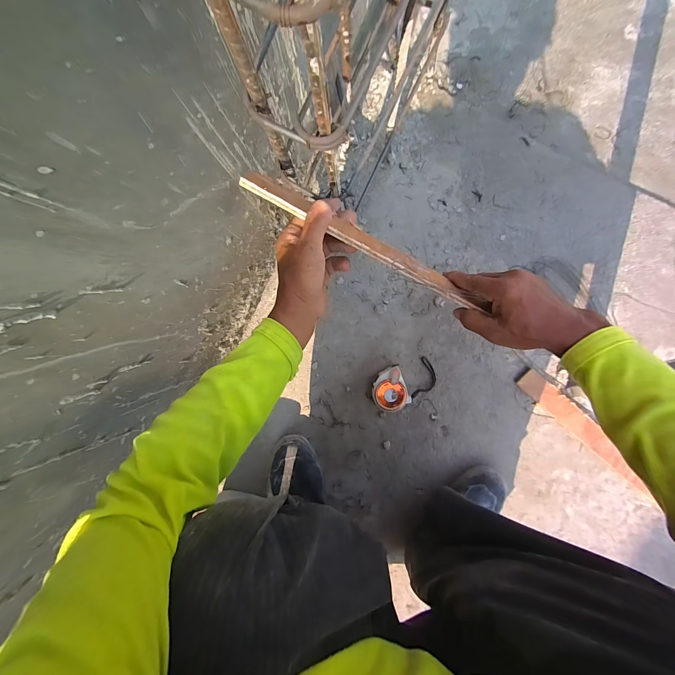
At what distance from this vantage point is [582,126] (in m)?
0.527

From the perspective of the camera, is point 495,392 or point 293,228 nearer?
point 293,228

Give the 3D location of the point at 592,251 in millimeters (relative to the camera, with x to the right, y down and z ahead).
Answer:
(456, -154, 510)

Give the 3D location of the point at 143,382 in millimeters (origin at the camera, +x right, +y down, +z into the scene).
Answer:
(-231, 54, 339)

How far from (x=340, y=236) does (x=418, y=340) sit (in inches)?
11.96

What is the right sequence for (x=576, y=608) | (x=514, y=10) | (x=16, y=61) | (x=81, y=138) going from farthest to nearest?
(x=514, y=10) → (x=576, y=608) → (x=81, y=138) → (x=16, y=61)

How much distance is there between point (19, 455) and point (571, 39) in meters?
0.981

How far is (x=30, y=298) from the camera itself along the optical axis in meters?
0.180

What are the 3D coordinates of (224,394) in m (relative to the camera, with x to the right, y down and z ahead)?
(-0.102, 0.051, 0.257)

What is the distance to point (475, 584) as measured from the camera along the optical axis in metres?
0.267

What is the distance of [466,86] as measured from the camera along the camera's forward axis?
20.86 inches

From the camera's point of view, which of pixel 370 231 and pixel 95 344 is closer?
pixel 95 344

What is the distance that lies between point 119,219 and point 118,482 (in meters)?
0.202

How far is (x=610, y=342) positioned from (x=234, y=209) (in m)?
0.418

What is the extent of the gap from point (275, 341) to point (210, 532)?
0.157 metres

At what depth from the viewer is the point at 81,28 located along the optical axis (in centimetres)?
14.3

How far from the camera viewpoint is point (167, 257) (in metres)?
0.276

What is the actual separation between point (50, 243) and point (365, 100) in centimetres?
55.6

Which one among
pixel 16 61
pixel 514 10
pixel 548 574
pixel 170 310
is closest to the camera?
pixel 16 61

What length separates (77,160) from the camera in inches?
6.58

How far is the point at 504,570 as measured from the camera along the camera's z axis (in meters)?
0.269

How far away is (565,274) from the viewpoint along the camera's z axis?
1.692 feet

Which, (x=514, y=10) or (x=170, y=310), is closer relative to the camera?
(x=170, y=310)
